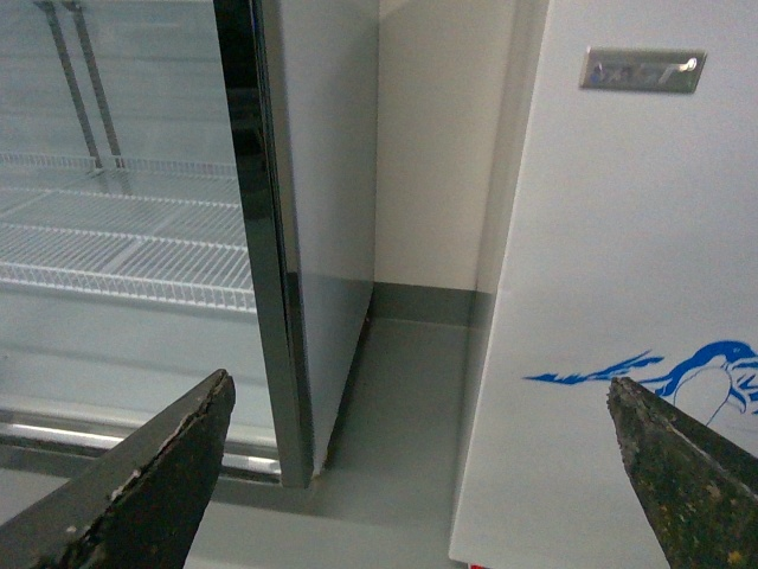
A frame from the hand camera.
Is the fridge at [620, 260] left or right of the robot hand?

Right!

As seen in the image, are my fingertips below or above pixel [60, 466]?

The fingertips appear above pixel [60, 466] in the image.

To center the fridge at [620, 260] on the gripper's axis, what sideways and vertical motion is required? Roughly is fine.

You'd move 17 centimetres right and 9 centimetres down.

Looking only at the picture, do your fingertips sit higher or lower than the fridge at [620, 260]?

The fingertips are lower in the picture.

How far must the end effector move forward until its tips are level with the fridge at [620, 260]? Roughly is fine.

Looks like 24 centimetres.

